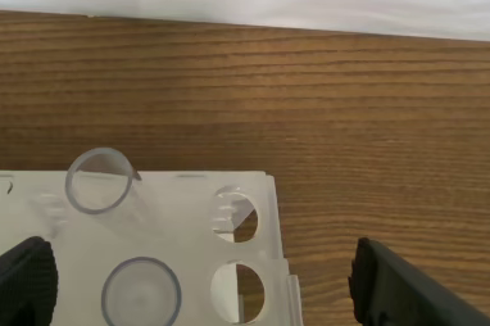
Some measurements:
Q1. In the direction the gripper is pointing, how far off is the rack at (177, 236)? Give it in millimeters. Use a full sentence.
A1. To be level with the rack at (177, 236), the gripper must still advance 33 mm.

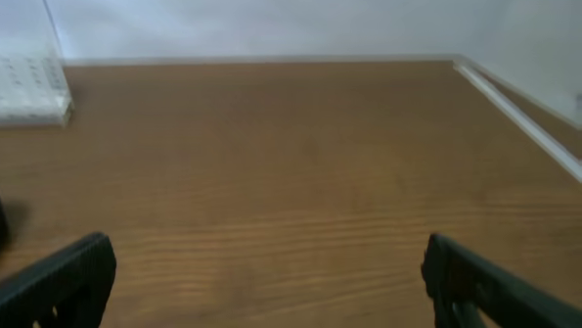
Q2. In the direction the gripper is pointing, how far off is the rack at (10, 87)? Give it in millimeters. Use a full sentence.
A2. To be level with the rack at (10, 87), the gripper must still advance 290 mm.

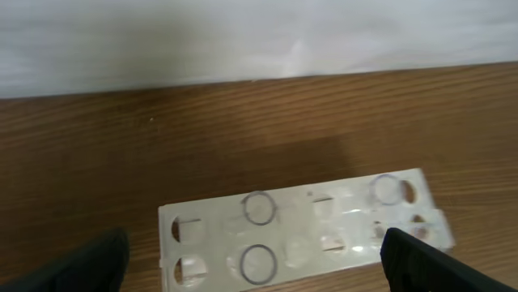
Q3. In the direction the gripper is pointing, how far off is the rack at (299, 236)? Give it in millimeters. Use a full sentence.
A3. To be level with the rack, the gripper must still advance 55 mm.

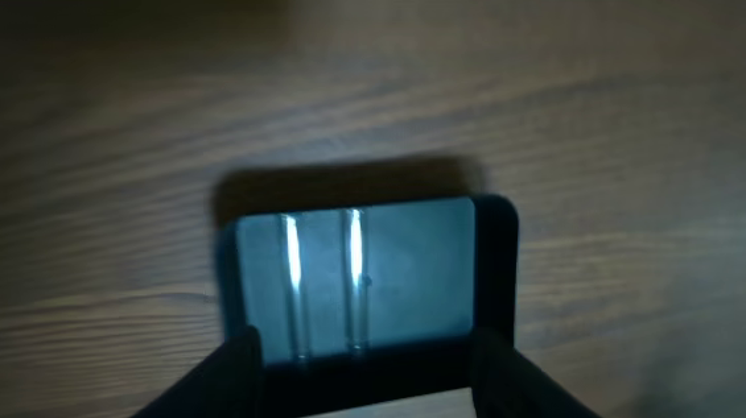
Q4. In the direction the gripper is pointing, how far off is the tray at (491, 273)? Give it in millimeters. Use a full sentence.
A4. To be level with the tray at (491, 273), the gripper must still advance 175 mm.

